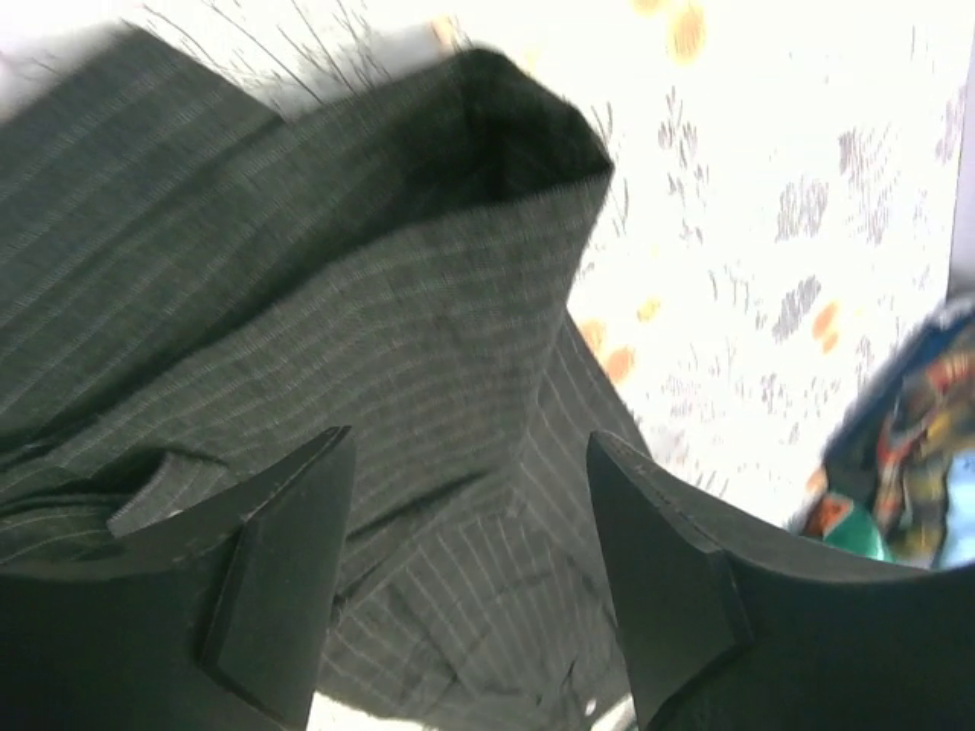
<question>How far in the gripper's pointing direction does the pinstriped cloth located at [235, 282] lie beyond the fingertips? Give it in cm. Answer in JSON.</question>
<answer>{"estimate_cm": 6.6}</answer>
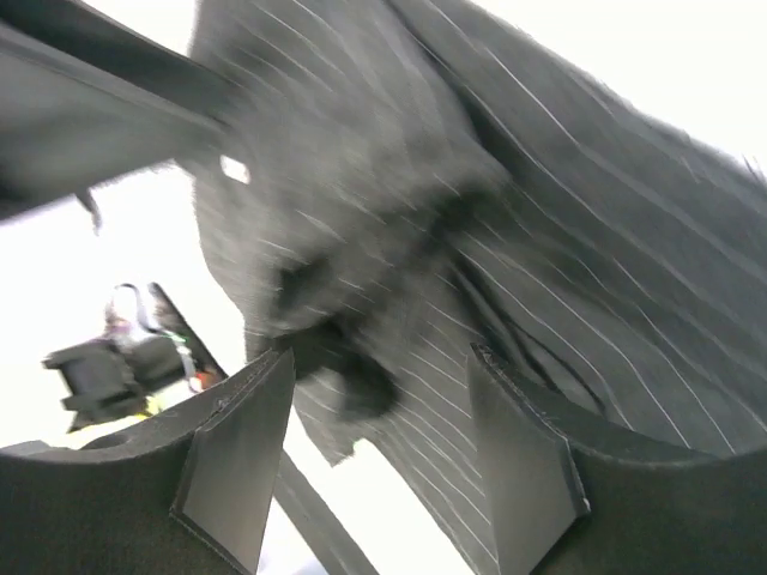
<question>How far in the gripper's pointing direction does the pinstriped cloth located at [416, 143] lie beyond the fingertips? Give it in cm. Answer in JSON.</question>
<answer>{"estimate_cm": 6.7}</answer>
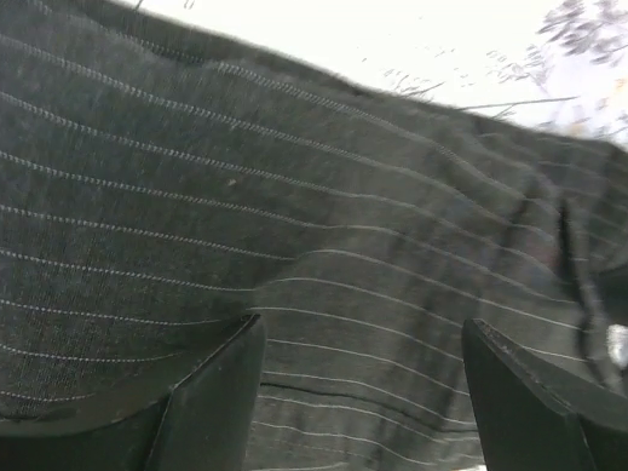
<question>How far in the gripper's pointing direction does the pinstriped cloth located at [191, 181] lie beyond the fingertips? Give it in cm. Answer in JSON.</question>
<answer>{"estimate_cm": 2.0}</answer>
